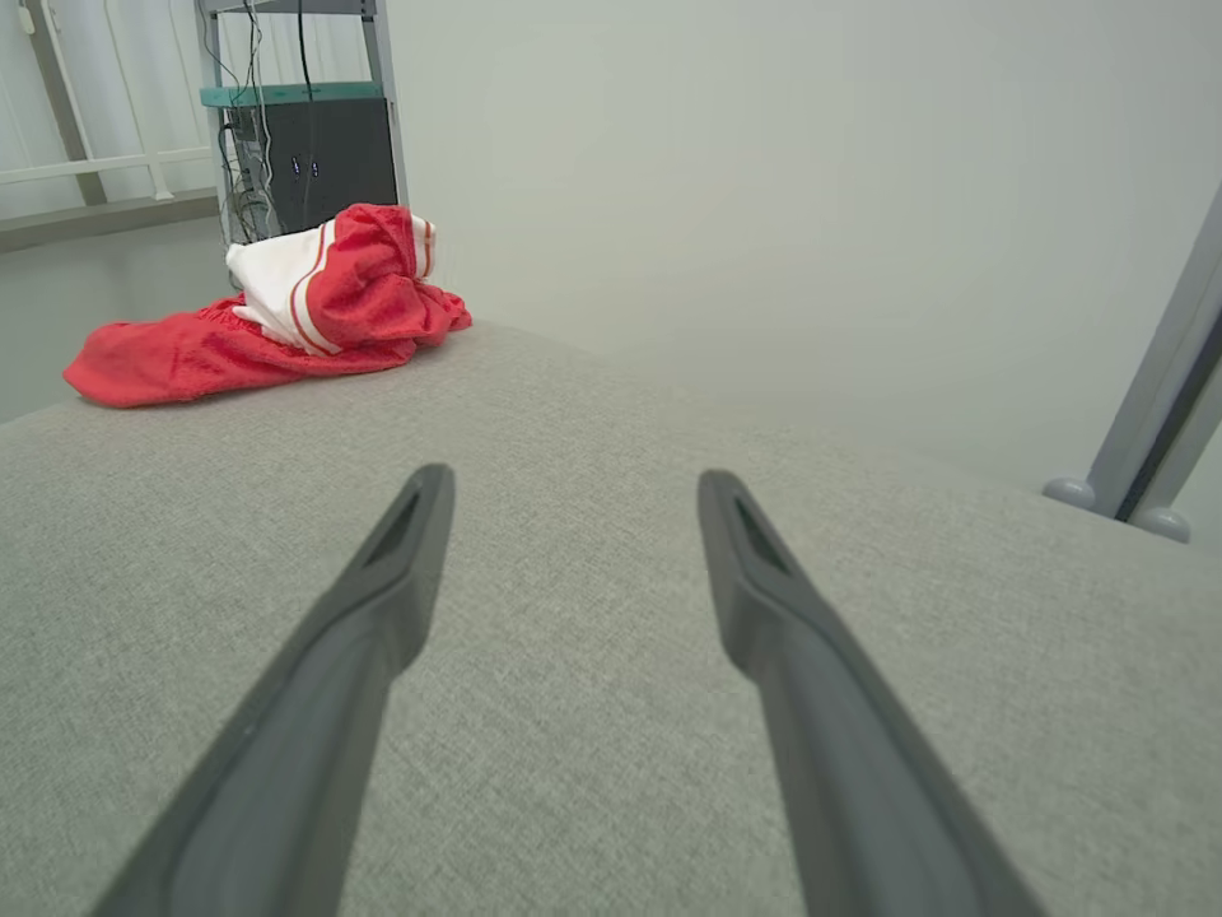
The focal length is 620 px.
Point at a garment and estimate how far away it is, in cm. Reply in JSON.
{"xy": [334, 313], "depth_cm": 40.3}
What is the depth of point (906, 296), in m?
0.592
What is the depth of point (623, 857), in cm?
16.2
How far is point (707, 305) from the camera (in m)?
0.741
